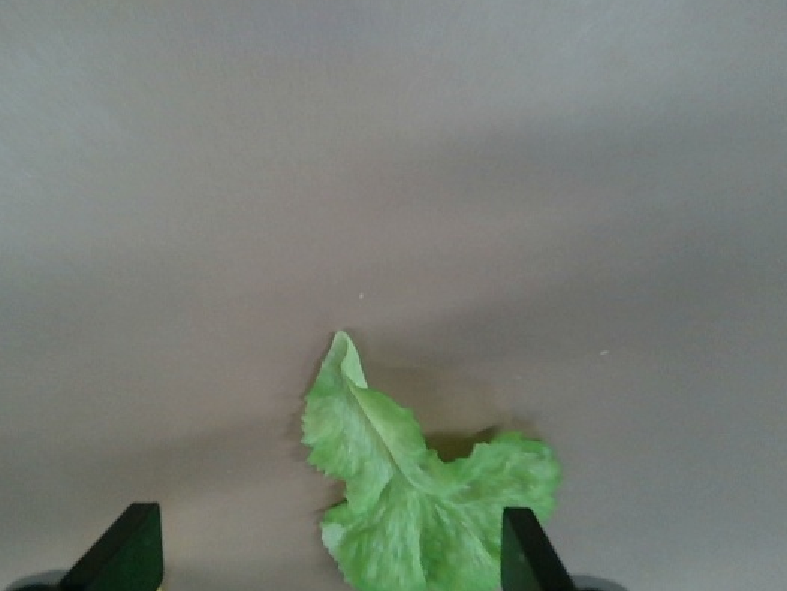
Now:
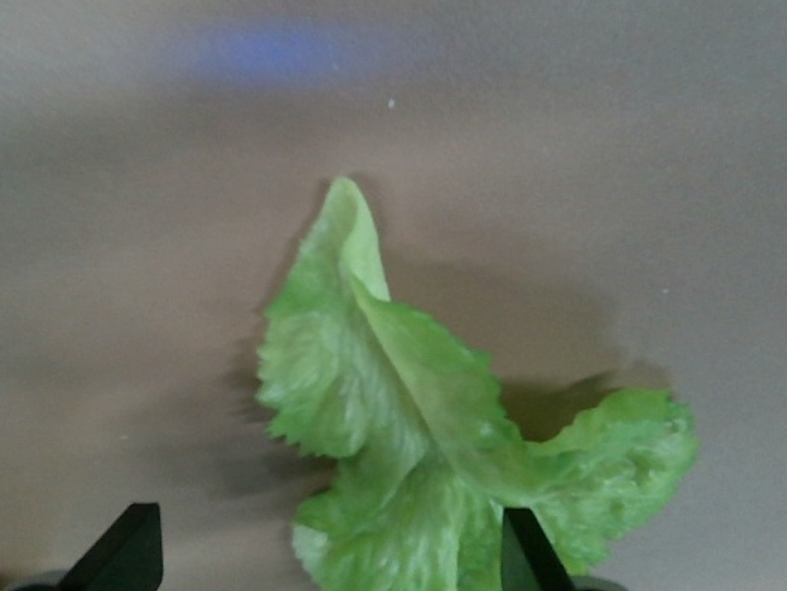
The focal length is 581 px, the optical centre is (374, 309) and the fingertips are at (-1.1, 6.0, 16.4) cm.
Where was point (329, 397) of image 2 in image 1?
[339, 441]
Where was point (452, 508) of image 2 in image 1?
[413, 510]
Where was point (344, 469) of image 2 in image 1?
[349, 485]
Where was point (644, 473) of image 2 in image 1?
[526, 486]
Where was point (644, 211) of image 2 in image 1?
[498, 337]
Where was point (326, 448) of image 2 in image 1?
[338, 472]
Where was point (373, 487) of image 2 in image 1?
[366, 496]
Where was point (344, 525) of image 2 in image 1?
[351, 523]
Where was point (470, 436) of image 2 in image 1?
[412, 457]
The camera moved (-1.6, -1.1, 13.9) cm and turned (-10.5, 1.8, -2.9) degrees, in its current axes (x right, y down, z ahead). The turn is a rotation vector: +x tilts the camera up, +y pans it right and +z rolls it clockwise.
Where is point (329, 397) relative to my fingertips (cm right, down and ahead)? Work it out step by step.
Match in image 1: (339, 441)
Lens distortion: small
With the camera's turn undone = (339, 441) rotated by (10.5, -1.8, 2.9) degrees = (318, 330)
Disparity in y = 330 − 397 = -67 px
Pixels from centre = 330 − 309 = 21 px
Depth = (focal length × move down − pixels from centre × move ahead) ÷ disparity = (581 × (-1.1) − 21 × 13.9) ÷ (-67) = (-639.1 − 291.9) ÷ (-67) = -931 ÷ (-67) = 13.9 cm
Right of the camera = (x − centre x) × depth ÷ focal length = (329 − 374) × 13.9 ÷ 581 = -1.1 cm
Down from the camera = (y − centre y) × depth ÷ focal length = (397 − 309) × 13.9 ÷ 581 = 2.1 cm
From the fingertips = (right, down, depth) − fingertips = (-1.1, 2.1, 13.9) − (-1.1, 6.0, 16.4) = (0.0, -3.9, -2.5) cm
Between the fingers? no
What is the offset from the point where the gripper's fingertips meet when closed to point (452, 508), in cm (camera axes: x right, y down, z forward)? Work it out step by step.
Match in image 1: (413, 510)
Lens distortion: small
With the camera's turn undone = (413, 510) rotated by (10.5, -1.8, 2.9) degrees = (386, 398)
Disparity in y = 398 − 508 = -110 px
Pixels from centre = 398 − 309 = 89 px
Depth = (focal length × move down − pixels from centre × move ahead) ÷ disparity = (581 × (-1.1) − 89 × 13.9) ÷ (-110) = (-639.1 − 1237.1) ÷ (-110) = -1876.2 ÷ (-110) = 17.1 cm
Right of the camera = (x − centre x) × depth ÷ focal length = (452 − 374) × 17.1 ÷ 581 = 2.3 cm
Down from the camera = (y − centre y) × depth ÷ focal length = (508 − 309) × 17.1 ÷ 581 = 5.9 cm
From the fingertips = (right, down, depth) − fingertips = (2.3, 5.9, 17.1) − (-1.1, 6.0, 16.4) = (3.4, -0.1, 0.7) cm
Between the fingers? maybe
